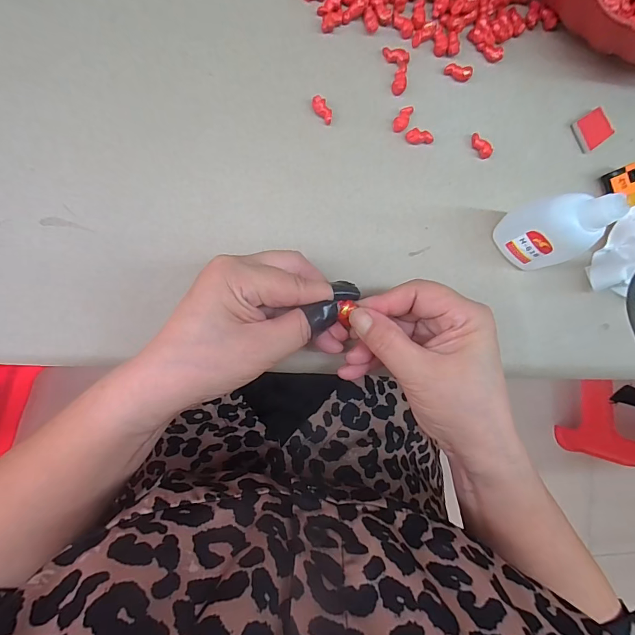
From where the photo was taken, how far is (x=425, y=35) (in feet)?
0.877

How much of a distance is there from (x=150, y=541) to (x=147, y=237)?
0.172 meters

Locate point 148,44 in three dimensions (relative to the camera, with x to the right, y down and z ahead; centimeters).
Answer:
(-10.6, -17.1, 24.8)

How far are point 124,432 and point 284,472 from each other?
0.150 meters

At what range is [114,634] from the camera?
14.4 cm

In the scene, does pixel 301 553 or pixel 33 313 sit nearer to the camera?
pixel 301 553

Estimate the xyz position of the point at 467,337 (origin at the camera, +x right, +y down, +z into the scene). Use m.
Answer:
(0.082, 0.011, 0.211)

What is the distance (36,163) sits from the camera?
236 millimetres

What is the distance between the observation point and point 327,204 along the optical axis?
26.2 centimetres

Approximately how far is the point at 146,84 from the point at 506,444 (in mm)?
306

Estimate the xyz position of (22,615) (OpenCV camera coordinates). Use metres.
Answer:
(-0.122, 0.123, 0.158)

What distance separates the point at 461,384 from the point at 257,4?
10.52 inches

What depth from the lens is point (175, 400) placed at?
0.656ft

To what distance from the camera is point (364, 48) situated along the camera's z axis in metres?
0.265

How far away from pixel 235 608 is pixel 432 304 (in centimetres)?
17.0

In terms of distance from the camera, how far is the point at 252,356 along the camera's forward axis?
0.199m

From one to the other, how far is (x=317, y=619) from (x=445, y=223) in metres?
0.241

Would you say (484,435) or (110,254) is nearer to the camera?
(484,435)

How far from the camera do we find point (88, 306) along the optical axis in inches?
9.54

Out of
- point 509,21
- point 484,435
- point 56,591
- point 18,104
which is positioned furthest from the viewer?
point 509,21

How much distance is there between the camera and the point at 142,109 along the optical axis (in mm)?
247

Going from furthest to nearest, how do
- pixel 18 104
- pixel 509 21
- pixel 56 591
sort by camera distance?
pixel 509 21, pixel 18 104, pixel 56 591

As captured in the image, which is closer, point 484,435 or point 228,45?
point 484,435
